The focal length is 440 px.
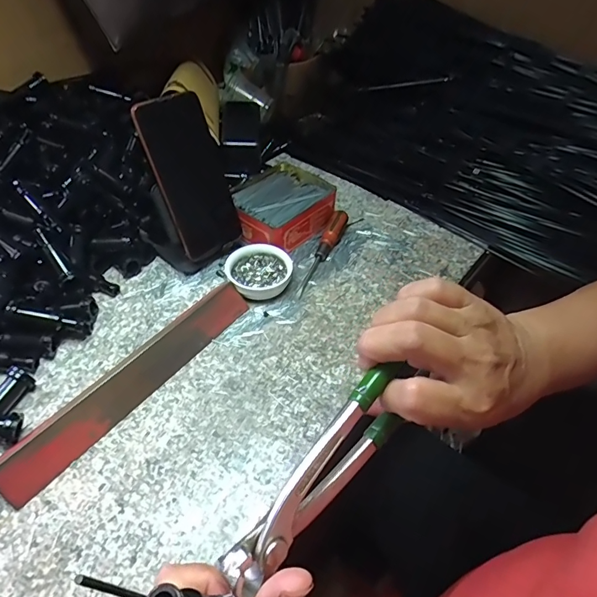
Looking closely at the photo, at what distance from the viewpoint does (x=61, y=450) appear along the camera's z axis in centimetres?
35.3

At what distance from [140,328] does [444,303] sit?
0.329m

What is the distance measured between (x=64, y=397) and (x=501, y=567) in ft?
1.275

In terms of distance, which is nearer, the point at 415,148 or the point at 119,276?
the point at 119,276

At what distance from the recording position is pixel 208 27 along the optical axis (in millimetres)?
730

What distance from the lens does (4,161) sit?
0.501 m

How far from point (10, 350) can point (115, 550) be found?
0.705 ft

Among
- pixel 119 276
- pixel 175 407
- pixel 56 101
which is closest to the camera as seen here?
pixel 175 407

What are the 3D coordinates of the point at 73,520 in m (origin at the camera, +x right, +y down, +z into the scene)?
(-0.168, 0.166, 0.325)

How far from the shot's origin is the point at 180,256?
50.6cm

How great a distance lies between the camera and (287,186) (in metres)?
0.600

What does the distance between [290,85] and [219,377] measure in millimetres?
593

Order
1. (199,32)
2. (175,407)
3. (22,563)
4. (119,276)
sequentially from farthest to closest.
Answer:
(199,32), (119,276), (175,407), (22,563)

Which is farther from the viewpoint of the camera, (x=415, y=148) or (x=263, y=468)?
(x=415, y=148)

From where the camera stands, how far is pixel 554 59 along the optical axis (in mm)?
655

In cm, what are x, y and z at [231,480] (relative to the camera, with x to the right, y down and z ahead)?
(-5.3, 14.5, 34.9)

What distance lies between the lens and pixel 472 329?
0.236 m

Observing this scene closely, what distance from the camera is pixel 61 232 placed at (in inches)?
18.14

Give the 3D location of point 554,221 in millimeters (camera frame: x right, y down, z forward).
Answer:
(327, -98, 556)

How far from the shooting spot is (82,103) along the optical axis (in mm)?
600

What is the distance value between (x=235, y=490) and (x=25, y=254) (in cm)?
32.7

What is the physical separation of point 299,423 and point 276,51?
65.2cm

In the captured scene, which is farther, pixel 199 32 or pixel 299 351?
pixel 199 32
